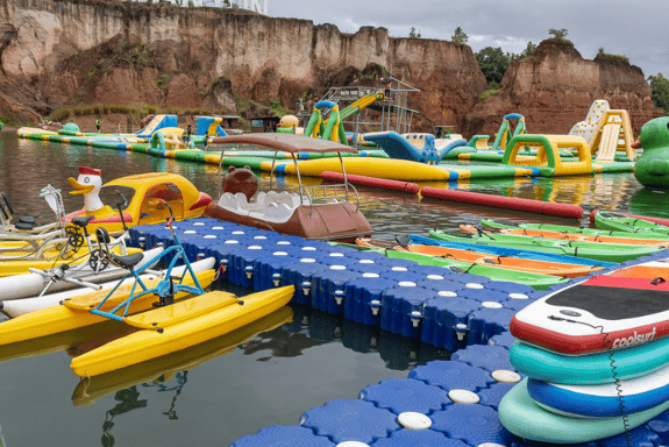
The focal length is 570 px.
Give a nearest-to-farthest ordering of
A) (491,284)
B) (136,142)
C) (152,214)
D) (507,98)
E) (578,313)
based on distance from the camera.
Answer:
1. (578,313)
2. (491,284)
3. (152,214)
4. (136,142)
5. (507,98)

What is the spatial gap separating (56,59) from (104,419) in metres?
49.3

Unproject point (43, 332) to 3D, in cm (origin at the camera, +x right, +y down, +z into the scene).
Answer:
(-330, 123, 634)

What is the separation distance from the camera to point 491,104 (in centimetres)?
5877

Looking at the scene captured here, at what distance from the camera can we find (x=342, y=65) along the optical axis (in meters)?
57.9

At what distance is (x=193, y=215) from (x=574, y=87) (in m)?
55.8

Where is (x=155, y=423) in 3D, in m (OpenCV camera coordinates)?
(-1.54, 1.72, 4.84)

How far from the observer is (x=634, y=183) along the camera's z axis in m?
23.8

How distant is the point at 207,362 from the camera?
6.02 m

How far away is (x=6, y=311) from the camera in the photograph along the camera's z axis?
6423 mm

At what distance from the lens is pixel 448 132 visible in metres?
58.9

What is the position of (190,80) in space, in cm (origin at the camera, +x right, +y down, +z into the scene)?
(-1271, -1254, 4955)

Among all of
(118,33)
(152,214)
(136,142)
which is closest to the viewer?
(152,214)

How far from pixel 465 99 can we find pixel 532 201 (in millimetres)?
47590

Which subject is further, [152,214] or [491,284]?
[152,214]

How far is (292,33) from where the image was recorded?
55.0m

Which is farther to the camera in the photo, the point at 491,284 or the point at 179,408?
the point at 491,284

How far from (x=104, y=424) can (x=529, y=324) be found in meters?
3.59

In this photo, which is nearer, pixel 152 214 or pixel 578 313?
pixel 578 313

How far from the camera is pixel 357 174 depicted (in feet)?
71.4

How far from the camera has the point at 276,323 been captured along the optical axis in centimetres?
720

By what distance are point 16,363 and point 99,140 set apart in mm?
27822

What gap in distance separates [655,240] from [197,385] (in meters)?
8.58
